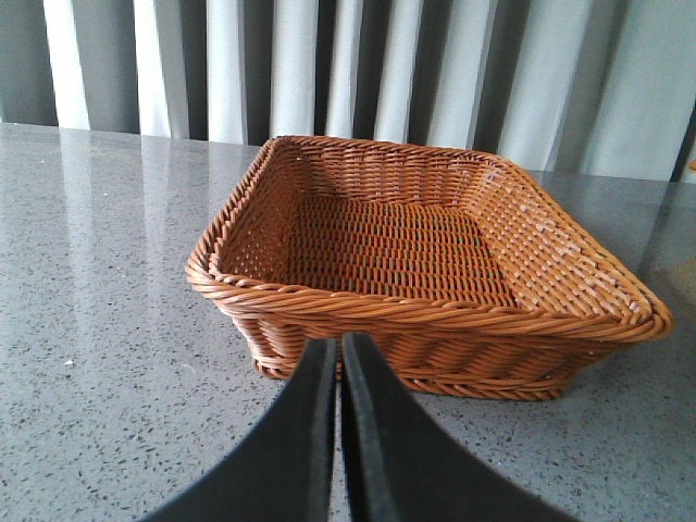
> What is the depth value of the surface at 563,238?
Somewhere near 14.5 inches.
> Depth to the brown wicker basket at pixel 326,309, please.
Approximately 9.6 inches.
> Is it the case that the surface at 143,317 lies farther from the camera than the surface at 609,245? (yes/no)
no
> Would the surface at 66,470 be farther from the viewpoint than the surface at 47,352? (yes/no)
no
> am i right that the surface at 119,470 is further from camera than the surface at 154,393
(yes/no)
no
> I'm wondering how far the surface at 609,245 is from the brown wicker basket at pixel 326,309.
Best guess: 14.9 inches.
